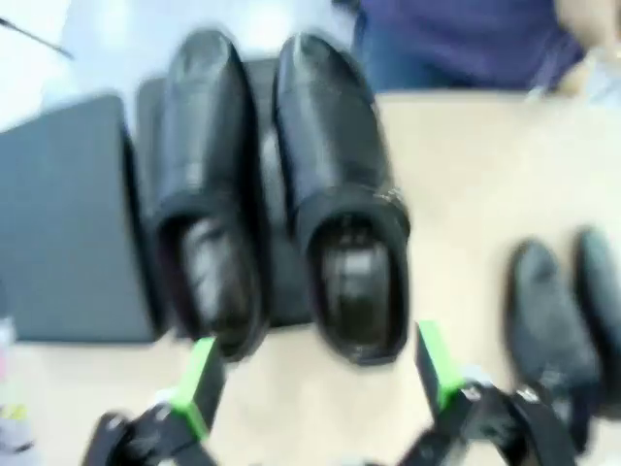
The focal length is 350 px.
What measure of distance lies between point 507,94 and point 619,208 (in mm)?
247

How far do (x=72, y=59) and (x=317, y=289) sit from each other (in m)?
1.918

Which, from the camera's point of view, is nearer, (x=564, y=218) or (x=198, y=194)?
(x=198, y=194)

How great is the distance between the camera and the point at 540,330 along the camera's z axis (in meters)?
0.319

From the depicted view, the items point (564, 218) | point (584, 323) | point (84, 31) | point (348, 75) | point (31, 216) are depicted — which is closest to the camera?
point (348, 75)

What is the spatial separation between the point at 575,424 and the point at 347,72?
430 millimetres

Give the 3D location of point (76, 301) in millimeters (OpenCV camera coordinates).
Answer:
(-237, 62, 290)

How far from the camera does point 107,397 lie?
0.349m

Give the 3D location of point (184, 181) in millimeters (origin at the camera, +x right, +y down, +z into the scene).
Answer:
(-80, -36, 203)

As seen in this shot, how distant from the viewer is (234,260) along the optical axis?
243 mm

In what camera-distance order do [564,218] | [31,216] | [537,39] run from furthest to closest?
[564,218]
[537,39]
[31,216]

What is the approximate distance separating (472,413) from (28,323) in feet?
1.386

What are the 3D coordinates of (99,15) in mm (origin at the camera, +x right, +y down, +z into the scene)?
(-1163, -1209, 1360)

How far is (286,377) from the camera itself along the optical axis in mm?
357

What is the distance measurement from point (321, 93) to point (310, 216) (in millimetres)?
93

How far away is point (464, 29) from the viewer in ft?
1.102

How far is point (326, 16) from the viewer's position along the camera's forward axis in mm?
1346

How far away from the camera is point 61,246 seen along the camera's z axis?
284mm

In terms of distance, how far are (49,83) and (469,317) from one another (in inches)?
78.85

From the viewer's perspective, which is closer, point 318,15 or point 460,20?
point 460,20

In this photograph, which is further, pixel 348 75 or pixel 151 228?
pixel 348 75

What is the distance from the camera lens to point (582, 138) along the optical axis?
40.0 cm

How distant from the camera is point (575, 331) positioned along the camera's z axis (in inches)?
11.79
